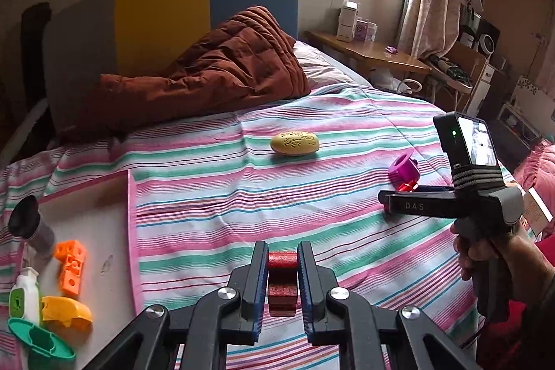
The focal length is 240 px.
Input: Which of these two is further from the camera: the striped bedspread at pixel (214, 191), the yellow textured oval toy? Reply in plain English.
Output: That would be the yellow textured oval toy.
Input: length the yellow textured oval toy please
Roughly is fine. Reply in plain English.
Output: About 3 inches.
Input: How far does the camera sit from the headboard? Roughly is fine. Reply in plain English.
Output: Roughly 23 inches.
